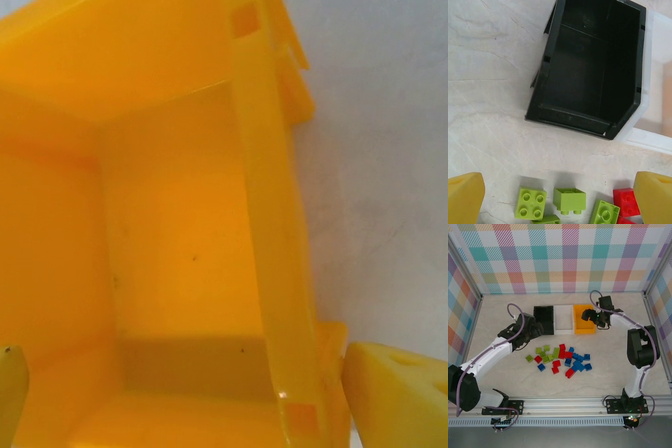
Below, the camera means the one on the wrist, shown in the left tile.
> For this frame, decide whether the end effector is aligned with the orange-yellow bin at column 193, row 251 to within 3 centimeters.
Yes.
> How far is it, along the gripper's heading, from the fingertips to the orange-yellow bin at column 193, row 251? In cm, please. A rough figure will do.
8 centimeters.
